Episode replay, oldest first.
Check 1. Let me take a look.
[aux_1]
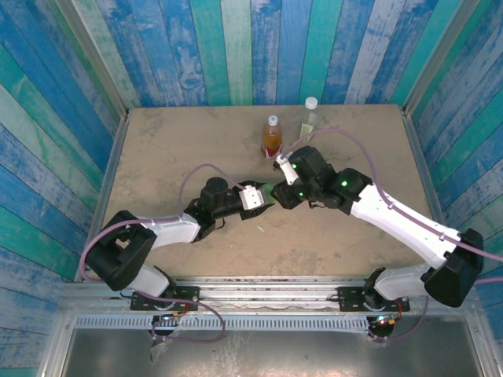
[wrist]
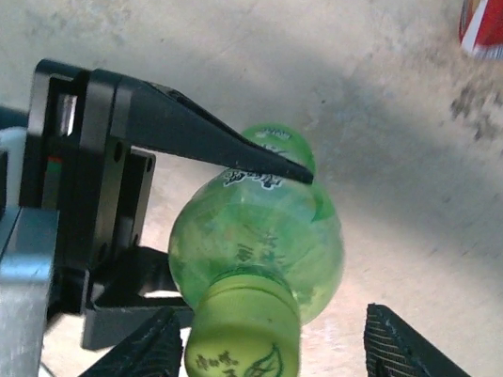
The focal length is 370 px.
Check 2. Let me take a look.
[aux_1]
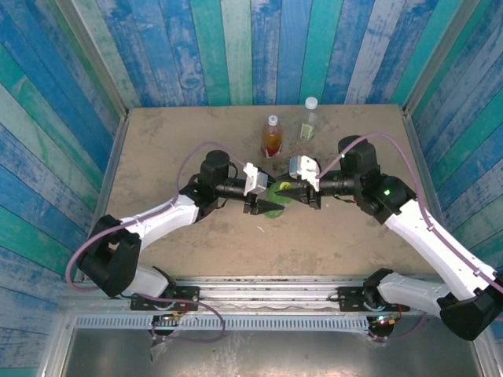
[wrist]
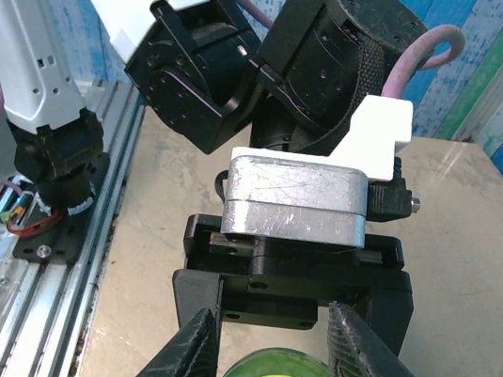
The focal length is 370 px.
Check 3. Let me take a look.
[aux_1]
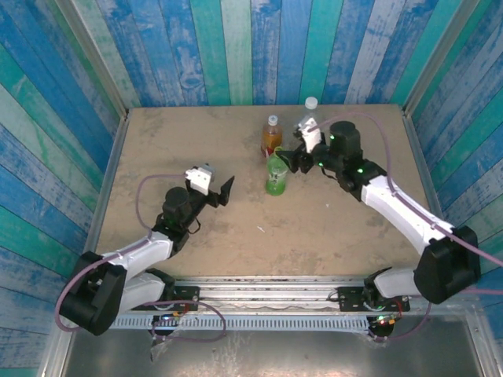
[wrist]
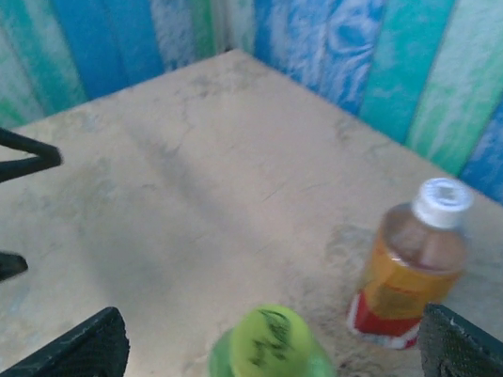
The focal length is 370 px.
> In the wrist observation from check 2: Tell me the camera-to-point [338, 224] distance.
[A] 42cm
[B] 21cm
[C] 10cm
[C] 10cm
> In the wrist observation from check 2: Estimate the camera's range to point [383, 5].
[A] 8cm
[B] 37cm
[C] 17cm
[C] 17cm
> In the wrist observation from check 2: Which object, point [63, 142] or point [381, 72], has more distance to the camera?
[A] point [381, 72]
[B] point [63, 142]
[B] point [63, 142]
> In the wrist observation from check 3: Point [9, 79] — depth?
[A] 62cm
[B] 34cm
[A] 62cm
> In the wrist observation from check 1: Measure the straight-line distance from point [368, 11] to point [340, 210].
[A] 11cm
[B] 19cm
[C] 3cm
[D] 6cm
[B] 19cm
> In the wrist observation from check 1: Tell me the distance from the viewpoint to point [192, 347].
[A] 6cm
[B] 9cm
[B] 9cm
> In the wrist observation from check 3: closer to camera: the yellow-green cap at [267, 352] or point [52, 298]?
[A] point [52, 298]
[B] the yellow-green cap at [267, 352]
[B] the yellow-green cap at [267, 352]
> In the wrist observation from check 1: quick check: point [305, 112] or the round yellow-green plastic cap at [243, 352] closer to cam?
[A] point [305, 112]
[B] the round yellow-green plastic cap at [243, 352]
[B] the round yellow-green plastic cap at [243, 352]
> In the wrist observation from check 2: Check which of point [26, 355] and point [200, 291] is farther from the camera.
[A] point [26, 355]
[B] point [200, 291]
[A] point [26, 355]
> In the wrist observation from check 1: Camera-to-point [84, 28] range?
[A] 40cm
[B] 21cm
[A] 40cm
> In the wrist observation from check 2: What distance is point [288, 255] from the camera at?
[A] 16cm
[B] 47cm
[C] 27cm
[A] 16cm
